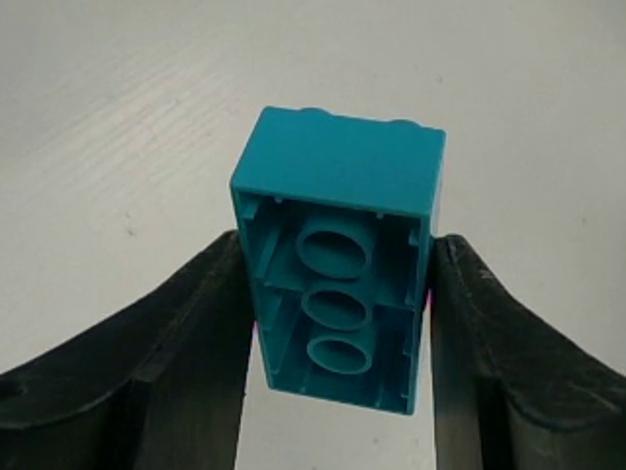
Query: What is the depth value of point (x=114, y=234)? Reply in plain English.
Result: Close to 34.0 centimetres.
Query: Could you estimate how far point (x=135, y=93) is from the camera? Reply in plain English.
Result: About 35.0 centimetres from the camera.
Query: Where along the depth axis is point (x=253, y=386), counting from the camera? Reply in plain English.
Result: Roughly 36.2 centimetres from the viewpoint.
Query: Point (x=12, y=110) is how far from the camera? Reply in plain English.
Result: 32.6 centimetres, roughly.
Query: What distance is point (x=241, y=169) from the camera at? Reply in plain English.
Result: It's 12.0 centimetres away.
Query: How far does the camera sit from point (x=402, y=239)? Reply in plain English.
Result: 13.1 centimetres.
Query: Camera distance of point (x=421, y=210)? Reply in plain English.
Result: Roughly 11.6 centimetres from the viewpoint.
